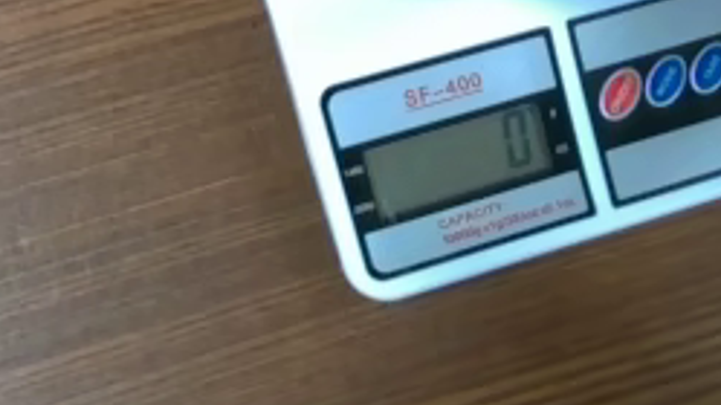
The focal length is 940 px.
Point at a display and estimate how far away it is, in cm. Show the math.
Position in the image: (485, 151)
Endpoints: (373, 187), (542, 136)
Apparent size = √((542 - 373)² + (187 - 136)²) = 177 px
Real size ≈ 5.0 cm
Depth = focal length × real size / apparent size = 940 × 5.0 / 177 = 26.6 cm
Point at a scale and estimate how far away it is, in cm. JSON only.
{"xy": [548, 102], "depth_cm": 26.6}
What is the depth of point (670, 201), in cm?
27.3
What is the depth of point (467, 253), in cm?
26.4
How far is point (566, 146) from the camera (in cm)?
26.7
